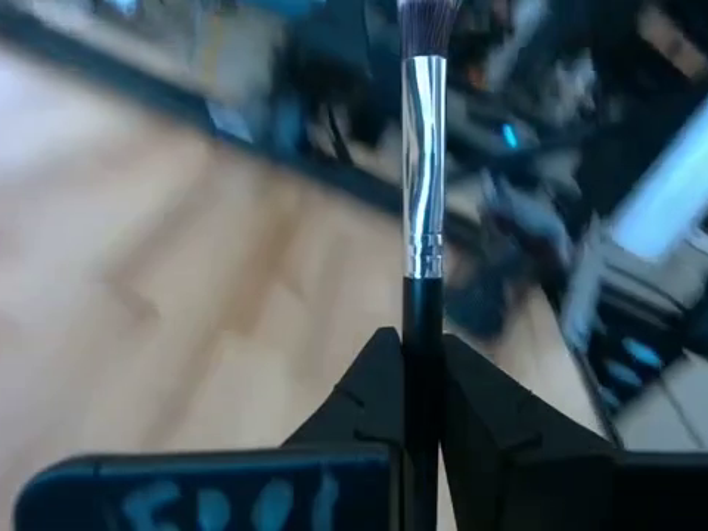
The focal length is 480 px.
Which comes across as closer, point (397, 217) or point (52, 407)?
point (52, 407)

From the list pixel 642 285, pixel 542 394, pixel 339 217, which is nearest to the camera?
pixel 542 394

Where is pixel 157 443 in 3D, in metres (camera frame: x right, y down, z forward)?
(-0.096, 0.087, 0.236)

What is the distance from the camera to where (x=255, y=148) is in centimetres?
54.2

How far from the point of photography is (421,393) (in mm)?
91

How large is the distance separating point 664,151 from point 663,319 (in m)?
0.251

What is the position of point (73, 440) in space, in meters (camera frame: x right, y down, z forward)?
(-0.127, 0.079, 0.221)

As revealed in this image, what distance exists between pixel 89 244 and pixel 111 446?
0.154 metres

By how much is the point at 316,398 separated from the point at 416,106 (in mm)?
240

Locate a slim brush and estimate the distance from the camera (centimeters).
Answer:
(419, 177), 9.1 centimeters

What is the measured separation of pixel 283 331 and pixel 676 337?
544mm

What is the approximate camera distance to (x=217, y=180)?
0.463m

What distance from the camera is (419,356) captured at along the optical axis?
0.305 feet

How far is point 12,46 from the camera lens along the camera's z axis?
0.502 meters

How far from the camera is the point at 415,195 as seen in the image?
0.092 m

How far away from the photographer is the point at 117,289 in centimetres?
30.4

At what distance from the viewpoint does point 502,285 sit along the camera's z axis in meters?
0.403

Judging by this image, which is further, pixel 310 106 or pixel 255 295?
pixel 310 106
